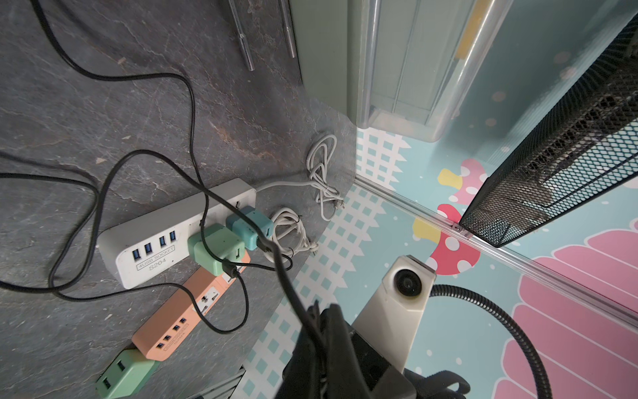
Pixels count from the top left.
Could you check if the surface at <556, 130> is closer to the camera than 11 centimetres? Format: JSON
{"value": false}
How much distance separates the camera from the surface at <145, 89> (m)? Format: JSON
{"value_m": 0.177}
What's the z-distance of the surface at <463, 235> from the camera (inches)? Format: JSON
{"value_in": 31.2}
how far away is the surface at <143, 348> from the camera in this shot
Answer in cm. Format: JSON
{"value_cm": 26.0}
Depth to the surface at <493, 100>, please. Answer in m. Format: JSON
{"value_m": 0.442}
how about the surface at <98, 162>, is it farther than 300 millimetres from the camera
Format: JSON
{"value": false}
